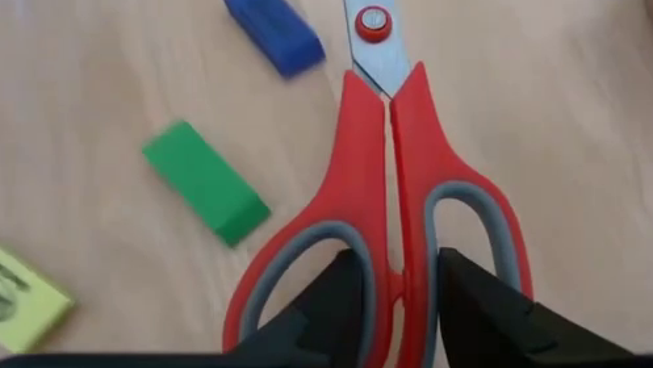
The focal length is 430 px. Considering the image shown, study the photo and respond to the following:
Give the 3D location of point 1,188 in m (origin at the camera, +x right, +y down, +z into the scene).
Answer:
(-0.111, 0.002, 0.153)

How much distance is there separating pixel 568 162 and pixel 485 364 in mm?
122

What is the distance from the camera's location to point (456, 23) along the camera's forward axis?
18.9cm

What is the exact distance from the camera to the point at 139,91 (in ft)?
0.559

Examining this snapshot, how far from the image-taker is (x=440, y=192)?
10.5 cm

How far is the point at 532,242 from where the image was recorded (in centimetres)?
14.8

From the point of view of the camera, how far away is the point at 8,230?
147 millimetres

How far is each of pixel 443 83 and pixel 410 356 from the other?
0.392 ft

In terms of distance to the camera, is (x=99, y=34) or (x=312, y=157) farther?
(x=99, y=34)

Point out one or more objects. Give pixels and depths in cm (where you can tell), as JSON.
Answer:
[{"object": "green eraser", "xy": [205, 180], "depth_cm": 15.0}, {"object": "blue eraser", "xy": [273, 26], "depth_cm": 17.7}, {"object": "red-handled scissors", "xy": [385, 204]}]

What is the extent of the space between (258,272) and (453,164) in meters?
0.055

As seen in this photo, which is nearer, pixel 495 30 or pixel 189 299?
pixel 189 299

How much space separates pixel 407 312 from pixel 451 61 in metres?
0.123

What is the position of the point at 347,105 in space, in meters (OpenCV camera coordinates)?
(0.006, -0.021, 0.114)

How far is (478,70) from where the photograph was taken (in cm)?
17.9

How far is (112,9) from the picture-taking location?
0.612ft

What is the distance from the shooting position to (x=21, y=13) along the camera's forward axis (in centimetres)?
18.4

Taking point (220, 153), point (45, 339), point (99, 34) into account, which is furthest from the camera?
point (99, 34)
